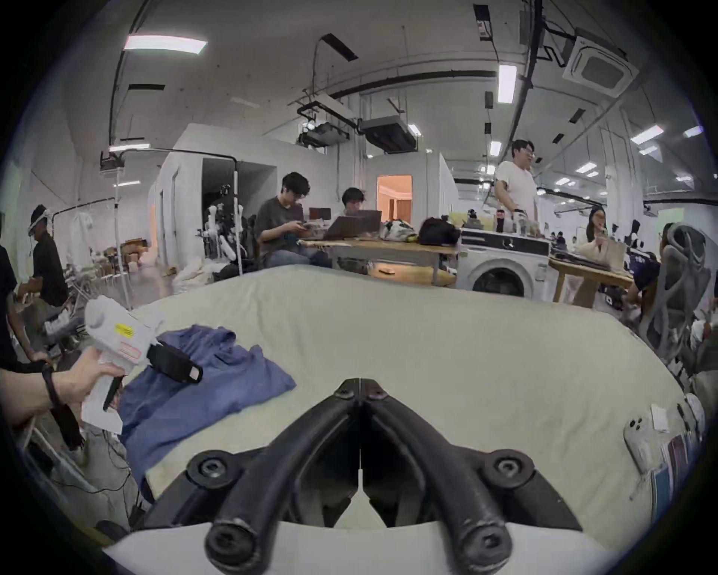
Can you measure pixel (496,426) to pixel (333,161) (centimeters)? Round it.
701 cm.
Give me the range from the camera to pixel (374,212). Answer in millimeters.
1579 mm.
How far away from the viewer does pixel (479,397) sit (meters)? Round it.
0.31 m.
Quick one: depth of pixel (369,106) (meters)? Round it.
4.89 m.
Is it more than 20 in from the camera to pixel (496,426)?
Nope.
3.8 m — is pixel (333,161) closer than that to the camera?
Nope.
